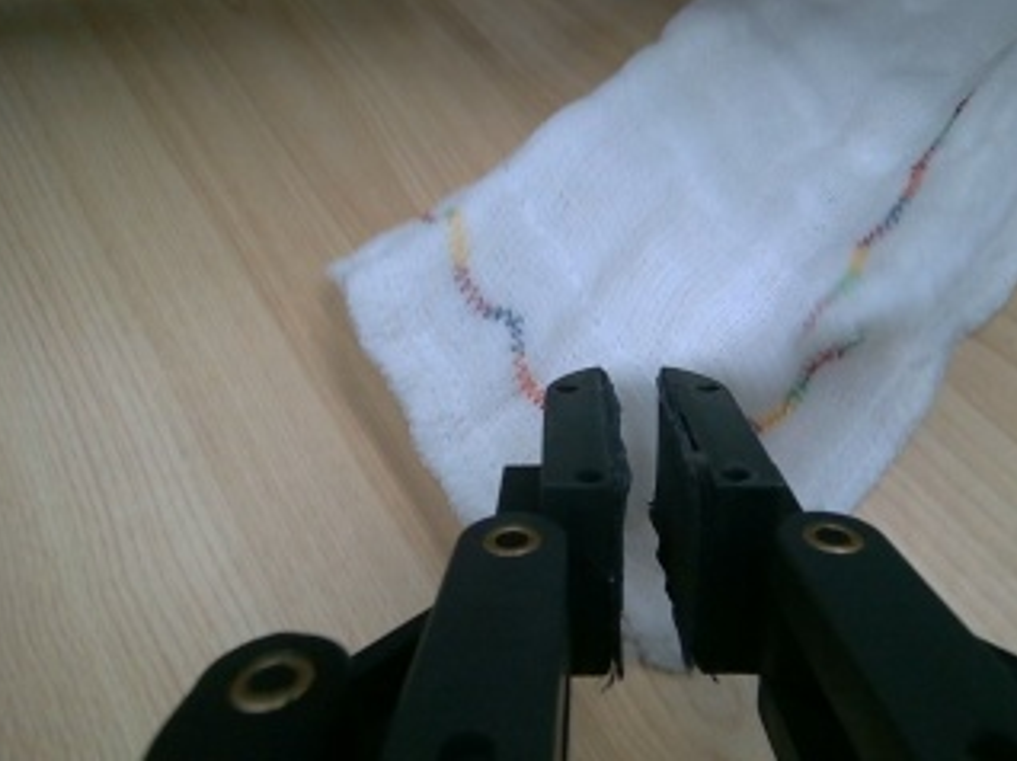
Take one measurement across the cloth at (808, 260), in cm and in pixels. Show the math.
True span ≈ 12.5 cm
Edge pixels: (631, 65), (932, 397)
Apparent span = √((932 - 631)² + (397 - 65)²) = 448 px
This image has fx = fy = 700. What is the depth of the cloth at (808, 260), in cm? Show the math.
Depth = focal length × true span / apparent span = 700 × 12.5 / 448 = 19.5 cm
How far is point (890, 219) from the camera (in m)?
0.192
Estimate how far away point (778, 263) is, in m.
0.181
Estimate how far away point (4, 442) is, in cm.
15.1
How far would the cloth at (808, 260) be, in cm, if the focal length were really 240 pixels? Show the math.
Depth = focal length × true span / apparent span = 240 × 12.5 / 448 = 6.7 cm
